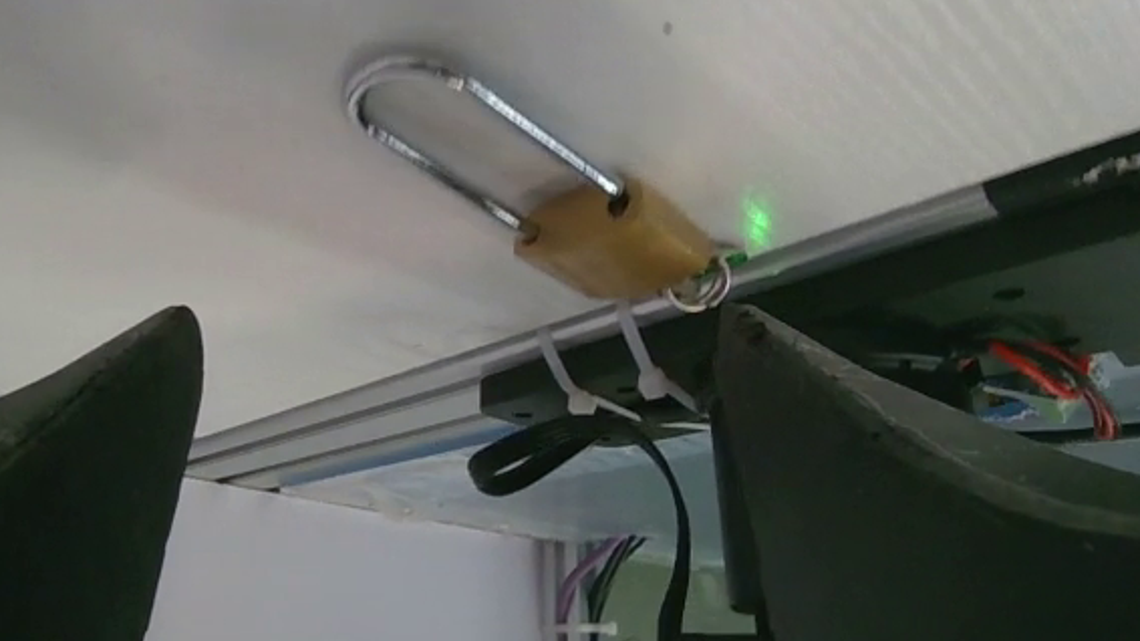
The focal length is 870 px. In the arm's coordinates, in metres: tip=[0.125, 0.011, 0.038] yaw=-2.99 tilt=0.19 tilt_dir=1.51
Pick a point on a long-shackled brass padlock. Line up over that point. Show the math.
Long-shackled brass padlock: pixel (611, 238)
Going straight down, the gripper lands at: (466, 179)
Error right in the picture ≈ 0.027 m
Error up in the picture ≈ -0.006 m
Picture right, in the arm's axes = (cos(yaw), sin(yaw)) = (cos(-2.99), sin(-2.99)) = (-0.989, -0.151)
Picture up, in the arm's axes = (-sin(yaw), cos(yaw)) = (0.151, -0.989)
Move = error right · picture right + error up · picture up = 0.027 · (-0.989, -0.151) + (-0.006) · (0.151, -0.989) = (-0.028, 0.002) m
Target = tip + move = (0.125, 0.011) + (-0.028, 0.002) = (0.097, 0.013) m
Distance to move = √((-0.028)² + 0.002²) = 0.028 m
Lined up already (within 0.02 m)? 0.028 ≥ 0.02, so no
